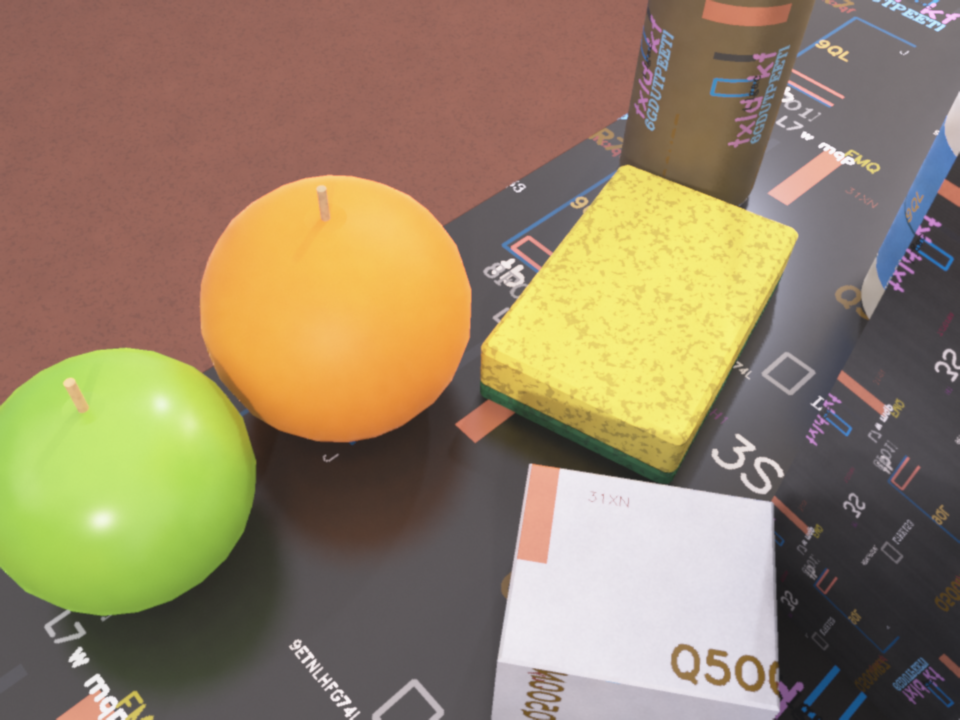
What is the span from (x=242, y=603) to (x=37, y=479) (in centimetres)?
6.9

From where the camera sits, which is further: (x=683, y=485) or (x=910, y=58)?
(x=910, y=58)

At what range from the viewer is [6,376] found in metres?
1.147

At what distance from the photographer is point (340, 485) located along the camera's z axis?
278mm

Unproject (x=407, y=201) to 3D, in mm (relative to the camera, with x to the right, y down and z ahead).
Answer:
(-20, -45, 261)

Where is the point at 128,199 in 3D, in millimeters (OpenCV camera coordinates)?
(-514, -235, 1353)

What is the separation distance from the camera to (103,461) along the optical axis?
0.691ft

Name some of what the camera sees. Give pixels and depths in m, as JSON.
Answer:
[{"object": "box", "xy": [638, 604], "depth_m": 0.212}]

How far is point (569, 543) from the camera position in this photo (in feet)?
0.726

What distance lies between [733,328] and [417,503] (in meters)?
0.112

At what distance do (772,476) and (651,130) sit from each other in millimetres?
130

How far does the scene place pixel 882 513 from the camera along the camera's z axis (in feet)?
0.667

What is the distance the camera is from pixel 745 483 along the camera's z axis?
0.282 metres

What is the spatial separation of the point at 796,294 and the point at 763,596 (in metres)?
0.149

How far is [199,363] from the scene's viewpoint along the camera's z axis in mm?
1167

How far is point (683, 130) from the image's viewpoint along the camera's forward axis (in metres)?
0.321

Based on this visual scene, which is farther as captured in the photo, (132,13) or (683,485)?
(132,13)

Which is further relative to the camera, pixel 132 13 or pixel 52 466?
pixel 132 13
